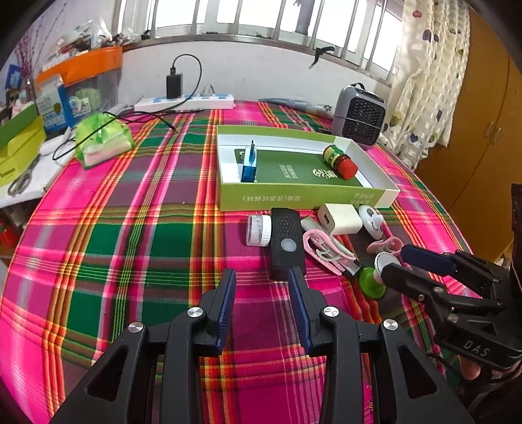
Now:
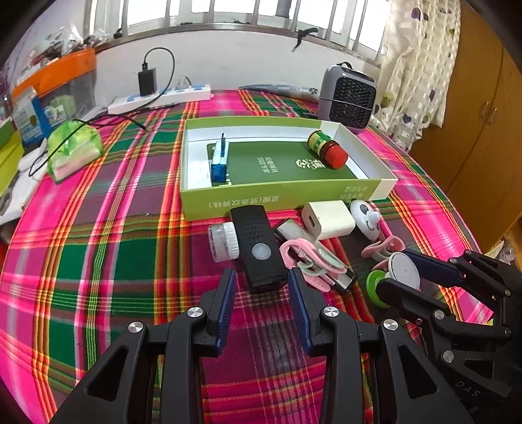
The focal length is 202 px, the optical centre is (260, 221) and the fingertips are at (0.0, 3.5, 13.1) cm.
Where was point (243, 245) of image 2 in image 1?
[274, 235]
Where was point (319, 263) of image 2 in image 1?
[333, 250]
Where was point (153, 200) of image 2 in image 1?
[188, 192]
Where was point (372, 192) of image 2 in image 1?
[377, 200]
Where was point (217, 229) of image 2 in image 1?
[256, 218]
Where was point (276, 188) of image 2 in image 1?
[298, 188]
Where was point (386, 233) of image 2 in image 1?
[387, 234]
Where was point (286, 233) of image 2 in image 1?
[306, 227]
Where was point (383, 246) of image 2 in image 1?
[385, 244]
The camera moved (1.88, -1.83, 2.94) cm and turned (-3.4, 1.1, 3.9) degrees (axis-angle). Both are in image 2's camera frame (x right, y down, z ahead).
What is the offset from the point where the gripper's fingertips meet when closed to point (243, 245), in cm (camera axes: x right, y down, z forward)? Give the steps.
Same point in image 1: (274, 235)
Lens distortion: small
Corrected for the turn = (274, 235) rotated by (3.4, -1.1, -3.9) degrees = (271, 222)
Disparity in x = 271 - 243 = 28 px
Pixels from centre = 271 - 260 = 11 px
Depth = (focal length * move right - pixels from centre * move ahead) / disparity = (202 * 1.88 - 11 * 2.94) / 28 = (379.76 - 32.34) / 28 = 347.42 / 28 = 12.4 cm
Right of the camera = (x - centre x) * depth / focal length = (243 - 260) * 12.4 / 202 = -1.0 cm
Down from the camera = (y - centre y) * depth / focal length = (245 - 221) * 12.4 / 202 = 1.5 cm
Offset = (right, down, depth) - fingertips = (-1.0, 1.5, 12.4) - (0.0, 3.5, 13.1) = (-1.0, -2.0, -0.7) cm
Would closing now pinch that exact spot? no
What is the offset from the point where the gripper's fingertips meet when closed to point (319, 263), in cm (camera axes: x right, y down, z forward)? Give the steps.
Same point in image 1: (333, 250)
Lens distortion: small
Corrected for the turn = (333, 250) rotated by (3.4, -1.1, -3.9) degrees = (330, 233)
Disparity in y = 233 - 263 = -30 px
Pixels from centre = 233 - 221 = 12 px
Depth = (focal length * move down - pixels from centre * move ahead) / disparity = (202 * (-1.83) - 12 * 2.94) / (-30) = (-369.66 - 35.28) / (-30) = -404.94 / (-30) = 13.5 cm
Right of the camera ≈ 4.1 cm
Down from the camera ≈ 2.9 cm
Offset = (right, down, depth) - fingertips = (4.1, 2.9, 13.5) - (0.0, 3.5, 13.1) = (4.1, -0.6, 0.4) cm
Would closing now pinch that exact spot? maybe
